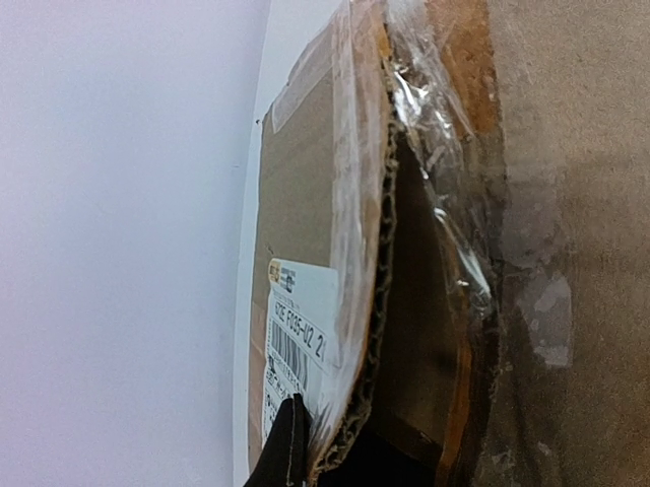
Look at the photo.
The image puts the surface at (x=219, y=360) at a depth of 43.9 centimetres.
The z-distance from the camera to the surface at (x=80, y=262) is 35.0 centimetres.
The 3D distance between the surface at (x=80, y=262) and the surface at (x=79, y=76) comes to 23.4 centimetres.
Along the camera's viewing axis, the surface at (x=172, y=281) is 40.9 centimetres out.
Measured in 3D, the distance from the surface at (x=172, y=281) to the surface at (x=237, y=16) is 39.2 centimetres.
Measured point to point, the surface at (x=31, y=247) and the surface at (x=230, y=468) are 42.0 centimetres apart.
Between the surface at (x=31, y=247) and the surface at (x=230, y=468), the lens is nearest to the surface at (x=31, y=247).
